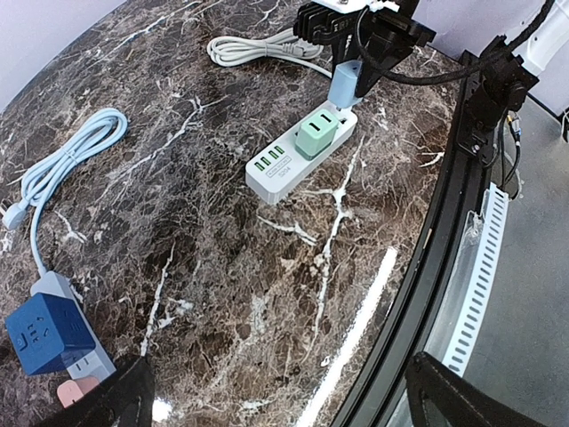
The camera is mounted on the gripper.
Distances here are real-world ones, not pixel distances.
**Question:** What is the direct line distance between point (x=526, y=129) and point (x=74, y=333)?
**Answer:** 0.755 metres

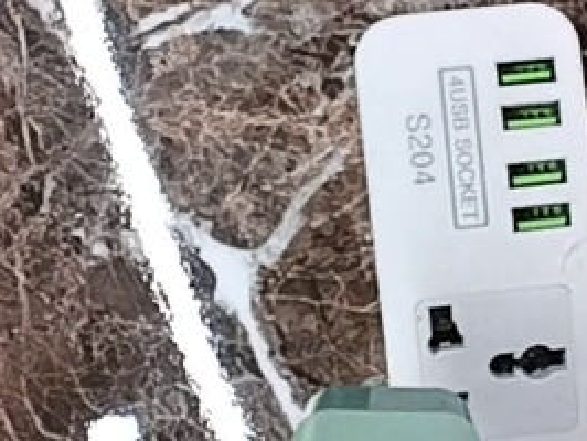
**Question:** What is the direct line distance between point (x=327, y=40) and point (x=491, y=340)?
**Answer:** 0.085 metres

